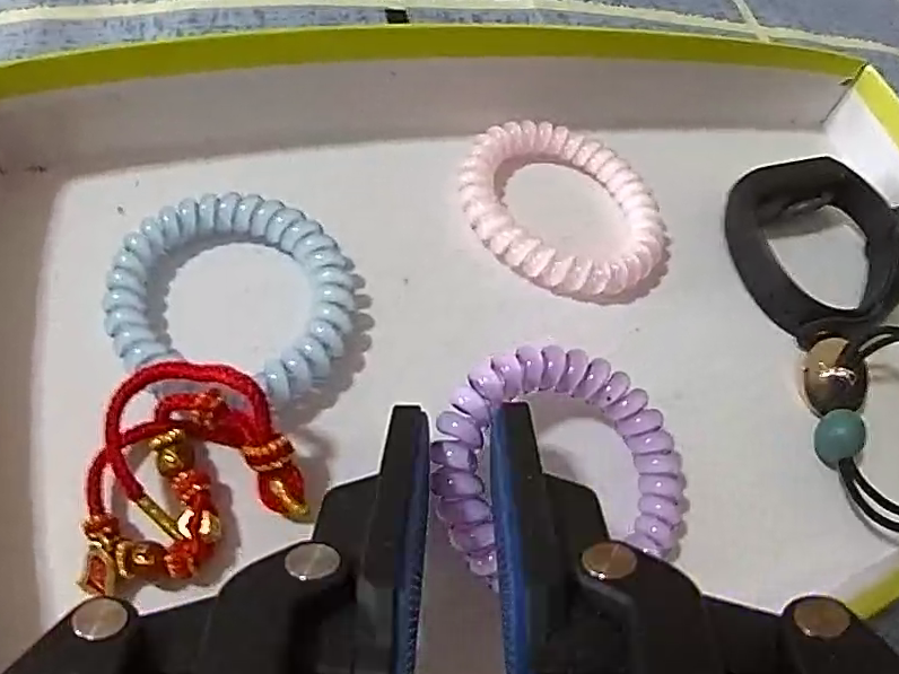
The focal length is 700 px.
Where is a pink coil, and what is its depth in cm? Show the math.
Location: (576, 277)
Opposite edges: (472, 149), (654, 271)
Span in pixels = √((654 - 472)² + (271 - 149)²) = 219 px
Physical span ≈ 5.4 cm
Depth = focal length · physical span / span in pixels = 700 · 5.4 / 219 = 17.3 cm
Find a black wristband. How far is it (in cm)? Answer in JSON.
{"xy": [783, 190], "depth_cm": 17.9}
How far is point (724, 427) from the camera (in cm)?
14.8
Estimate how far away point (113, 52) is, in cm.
14.1
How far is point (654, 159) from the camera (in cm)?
19.5
